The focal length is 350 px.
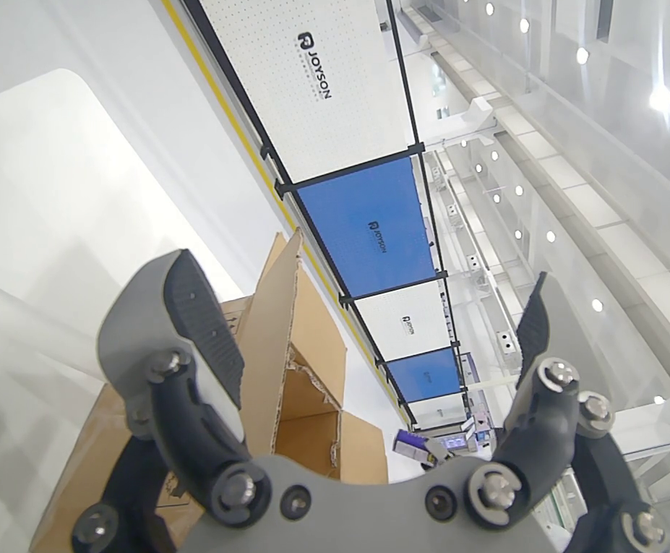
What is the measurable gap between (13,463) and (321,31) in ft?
7.53

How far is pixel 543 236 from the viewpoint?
8716 millimetres

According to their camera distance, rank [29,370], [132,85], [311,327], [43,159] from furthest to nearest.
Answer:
[132,85]
[311,327]
[43,159]
[29,370]

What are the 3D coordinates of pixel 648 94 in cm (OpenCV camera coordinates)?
(628.2, -366.7, 587.9)

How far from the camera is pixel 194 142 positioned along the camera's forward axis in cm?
177.5

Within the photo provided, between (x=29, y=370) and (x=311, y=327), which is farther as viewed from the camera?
(x=311, y=327)

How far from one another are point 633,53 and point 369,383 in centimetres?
832.4

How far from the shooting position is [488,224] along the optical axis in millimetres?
9833

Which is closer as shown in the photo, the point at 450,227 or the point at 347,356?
the point at 347,356

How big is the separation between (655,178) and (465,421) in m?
6.30

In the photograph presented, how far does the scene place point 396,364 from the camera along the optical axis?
179.57 inches

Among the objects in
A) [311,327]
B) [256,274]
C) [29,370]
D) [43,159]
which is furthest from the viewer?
[256,274]

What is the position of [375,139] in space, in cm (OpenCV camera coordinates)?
(29.3, -98.8, 242.7)

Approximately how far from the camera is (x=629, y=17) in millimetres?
5749

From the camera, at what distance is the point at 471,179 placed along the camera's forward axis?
10518 millimetres

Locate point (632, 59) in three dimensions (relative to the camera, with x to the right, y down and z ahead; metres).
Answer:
(6.084, -4.465, 5.983)

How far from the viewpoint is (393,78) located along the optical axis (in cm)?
212.1

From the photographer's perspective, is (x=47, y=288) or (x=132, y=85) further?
(x=132, y=85)

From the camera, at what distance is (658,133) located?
5.91 meters

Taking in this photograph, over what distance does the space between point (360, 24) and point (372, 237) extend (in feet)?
5.36

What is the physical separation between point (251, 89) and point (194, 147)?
0.72 metres

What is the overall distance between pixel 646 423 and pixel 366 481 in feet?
25.98

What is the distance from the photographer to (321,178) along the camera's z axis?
2662mm
